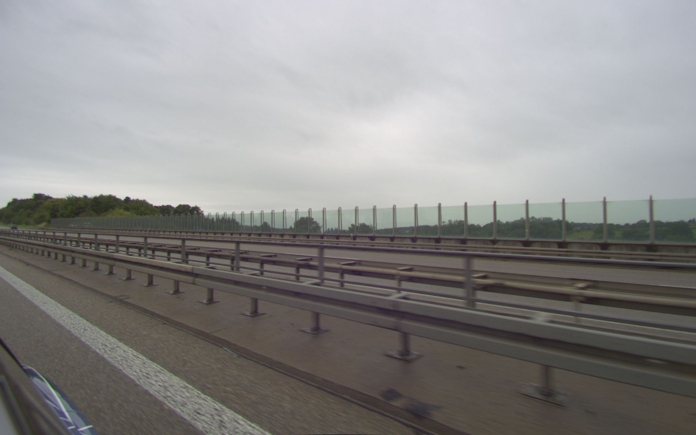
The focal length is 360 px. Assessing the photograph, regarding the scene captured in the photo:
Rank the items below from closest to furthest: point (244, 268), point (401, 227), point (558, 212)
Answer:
1. point (244, 268)
2. point (558, 212)
3. point (401, 227)

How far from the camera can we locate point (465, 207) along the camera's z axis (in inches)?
1002

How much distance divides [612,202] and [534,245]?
4.62 meters

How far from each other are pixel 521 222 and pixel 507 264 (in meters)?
5.39

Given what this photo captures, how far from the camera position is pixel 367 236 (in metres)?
31.0

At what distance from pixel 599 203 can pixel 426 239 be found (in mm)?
10828

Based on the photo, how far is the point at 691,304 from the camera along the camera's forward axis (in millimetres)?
3806

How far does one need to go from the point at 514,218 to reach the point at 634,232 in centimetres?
602

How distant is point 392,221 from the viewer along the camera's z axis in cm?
2925

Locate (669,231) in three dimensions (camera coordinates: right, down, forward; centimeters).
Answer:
(1656, 76, 1830)

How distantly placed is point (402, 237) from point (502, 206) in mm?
7805

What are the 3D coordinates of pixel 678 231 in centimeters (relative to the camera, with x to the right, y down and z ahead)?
(1683, 76, 1812)

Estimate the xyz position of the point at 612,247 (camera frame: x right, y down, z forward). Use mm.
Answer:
(14720, 1652, 19753)

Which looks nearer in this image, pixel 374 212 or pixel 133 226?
pixel 374 212

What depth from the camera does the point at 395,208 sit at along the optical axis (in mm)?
29592

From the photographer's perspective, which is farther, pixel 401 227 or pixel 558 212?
pixel 401 227

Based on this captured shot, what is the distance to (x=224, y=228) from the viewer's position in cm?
4668

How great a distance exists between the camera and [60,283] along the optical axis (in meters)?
8.95

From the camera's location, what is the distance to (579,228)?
20.9 metres

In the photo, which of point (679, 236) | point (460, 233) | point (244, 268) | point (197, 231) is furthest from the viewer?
point (197, 231)

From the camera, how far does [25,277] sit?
32.9ft

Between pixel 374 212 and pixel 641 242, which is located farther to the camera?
pixel 374 212

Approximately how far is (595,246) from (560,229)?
1.95 m
